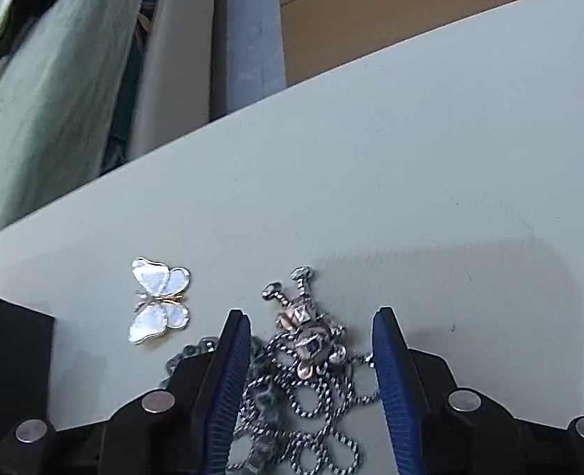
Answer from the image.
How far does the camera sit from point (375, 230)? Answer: The camera is 15.8 cm from point (375, 230).
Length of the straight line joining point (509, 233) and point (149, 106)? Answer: I'd say 59.3 cm.
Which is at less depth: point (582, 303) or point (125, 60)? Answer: The closer one is point (582, 303).
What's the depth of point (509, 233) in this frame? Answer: Looks like 13.2 cm.
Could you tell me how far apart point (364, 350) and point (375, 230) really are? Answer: 4.4 cm or so.
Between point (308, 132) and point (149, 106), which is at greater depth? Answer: Point (149, 106) is the farther one.
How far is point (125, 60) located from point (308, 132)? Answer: It's about 51.2 cm.
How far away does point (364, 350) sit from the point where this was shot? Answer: Point (364, 350) sits about 14.5 cm away.
